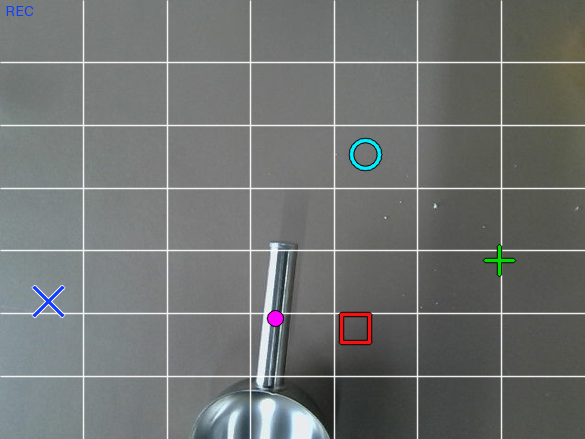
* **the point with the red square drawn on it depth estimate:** 31.0 cm
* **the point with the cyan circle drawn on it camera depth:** 32.2 cm
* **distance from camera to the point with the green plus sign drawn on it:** 30.2 cm
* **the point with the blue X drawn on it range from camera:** 34.3 cm
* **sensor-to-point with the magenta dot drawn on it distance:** 26.7 cm
